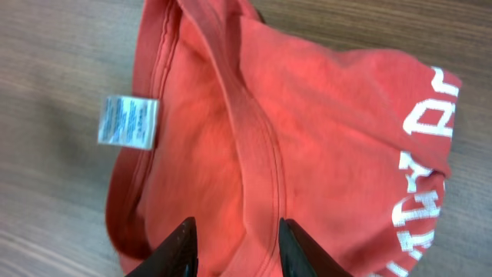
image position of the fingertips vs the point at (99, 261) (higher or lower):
higher
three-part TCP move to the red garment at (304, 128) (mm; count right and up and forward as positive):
[34, 18, 57]
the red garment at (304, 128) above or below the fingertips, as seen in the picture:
above
